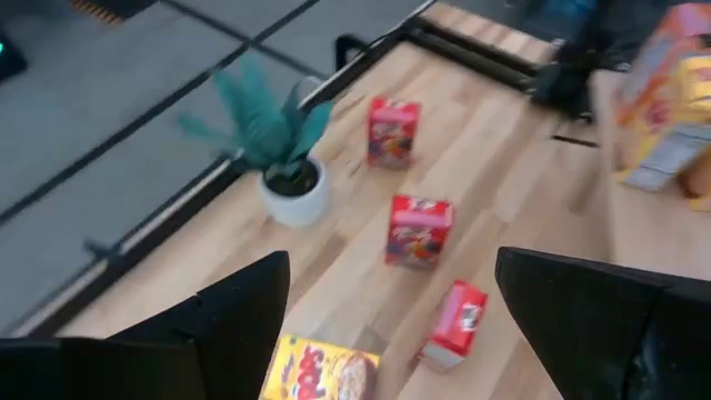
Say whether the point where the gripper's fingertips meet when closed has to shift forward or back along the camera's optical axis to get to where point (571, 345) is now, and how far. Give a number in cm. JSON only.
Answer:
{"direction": "back", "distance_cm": 3.5}

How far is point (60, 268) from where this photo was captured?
1.383 m

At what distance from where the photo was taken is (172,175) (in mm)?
1646

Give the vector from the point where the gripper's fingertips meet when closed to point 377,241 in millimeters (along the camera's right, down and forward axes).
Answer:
(18, 40, 443)

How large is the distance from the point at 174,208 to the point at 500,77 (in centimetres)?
65.3

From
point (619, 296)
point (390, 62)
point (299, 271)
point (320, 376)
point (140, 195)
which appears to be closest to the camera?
point (619, 296)

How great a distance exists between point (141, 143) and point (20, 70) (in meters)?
0.912

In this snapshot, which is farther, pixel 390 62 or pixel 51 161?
pixel 51 161

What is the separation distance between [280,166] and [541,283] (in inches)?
16.44

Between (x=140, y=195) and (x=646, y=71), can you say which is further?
(x=140, y=195)

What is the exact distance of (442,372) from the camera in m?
0.455

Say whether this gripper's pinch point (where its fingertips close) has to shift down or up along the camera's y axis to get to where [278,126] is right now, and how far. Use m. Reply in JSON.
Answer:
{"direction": "up", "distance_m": 0.118}

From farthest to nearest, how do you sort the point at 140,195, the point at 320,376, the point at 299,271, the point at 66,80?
the point at 66,80, the point at 140,195, the point at 299,271, the point at 320,376

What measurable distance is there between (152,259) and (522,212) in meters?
0.577

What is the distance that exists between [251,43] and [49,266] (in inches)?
57.95

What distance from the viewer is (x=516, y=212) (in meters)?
0.588

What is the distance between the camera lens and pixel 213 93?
6.238 feet

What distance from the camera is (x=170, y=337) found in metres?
0.062

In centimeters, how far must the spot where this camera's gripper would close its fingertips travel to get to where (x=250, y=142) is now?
35.8

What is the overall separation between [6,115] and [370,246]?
2215 mm

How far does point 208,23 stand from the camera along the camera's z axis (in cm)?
223.7

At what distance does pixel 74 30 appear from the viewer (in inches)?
84.19

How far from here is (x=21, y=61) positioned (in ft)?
6.328

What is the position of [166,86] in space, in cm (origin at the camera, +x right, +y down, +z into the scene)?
(-104.1, -63.0, 192.7)

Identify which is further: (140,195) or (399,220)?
(140,195)

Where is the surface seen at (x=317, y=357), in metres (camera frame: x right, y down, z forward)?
(-0.049, 0.182, 0.422)

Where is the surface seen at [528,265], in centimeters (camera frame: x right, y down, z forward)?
(4.3, 1.6, 9.0)
